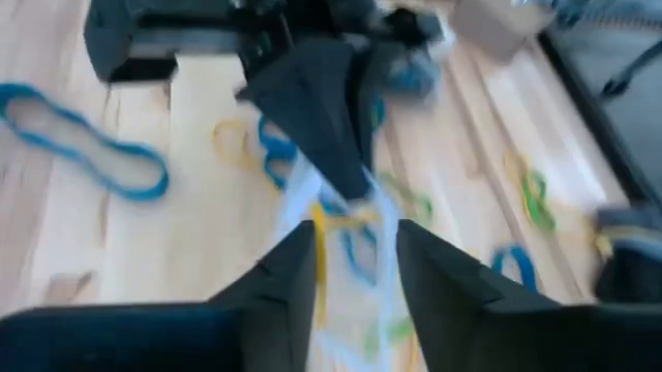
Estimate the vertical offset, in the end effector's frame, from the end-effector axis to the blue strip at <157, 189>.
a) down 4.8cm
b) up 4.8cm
a)

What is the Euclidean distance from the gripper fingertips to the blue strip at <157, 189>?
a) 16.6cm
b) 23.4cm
b)

